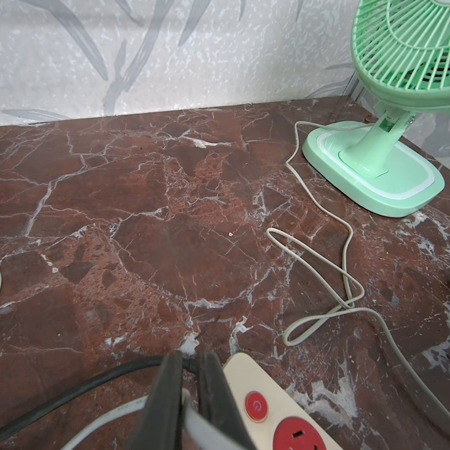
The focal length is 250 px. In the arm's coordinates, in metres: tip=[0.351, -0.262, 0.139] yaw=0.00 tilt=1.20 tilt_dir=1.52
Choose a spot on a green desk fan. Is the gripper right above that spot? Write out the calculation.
Green desk fan: at (444, 55)
Where the gripper would land: (169, 416)
Gap right in the image ~ 0.241 m
Gap up in the image ~ 0.248 m
Image right, in the arm's axes = (cos(yaw), sin(yaw)) = (cos(0.00), sin(0.00)) = (1.000, 0.000)
Image up, in the arm's axes = (-sin(yaw), cos(yaw)) = (0.000, 1.000)
Move = gap right * image right + gap up * image up = 0.241 * (1.000, 0.000) + 0.248 * (0.000, 1.000) = (0.241, 0.248) m
Goal = tip + move = (0.351, -0.262) + (0.241, 0.248) = (0.592, -0.014) m
Length of the move = sqrt(0.241**2 + 0.248**2) = 0.346 m
Lined up (within 0.02 m)? 0.346 >= 0.02, so no
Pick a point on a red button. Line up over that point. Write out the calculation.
Red button: at (257, 407)
Where the gripper would land: (169, 416)
Gap right in the image ~ 0.060 m
Gap up in the image ~ 0.002 m
Image right, in the arm's axes = (cos(yaw), sin(yaw)) = (cos(0.00), sin(0.00)) = (1.000, 0.000)
Image up, in the arm's axes = (-sin(yaw), cos(yaw)) = (0.000, 1.000)
Move = gap right * image right + gap up * image up = 0.060 * (1.000, 0.000) + 0.002 * (0.000, 1.000) = (0.060, 0.002) m
Goal = tip + move = (0.351, -0.262) + (0.060, 0.002) = (0.411, -0.260) m
Length of the move = sqrt(0.060**2 + 0.002**2) = 0.060 m
Already lined up (within 0.02 m)? 0.060 >= 0.02, so no
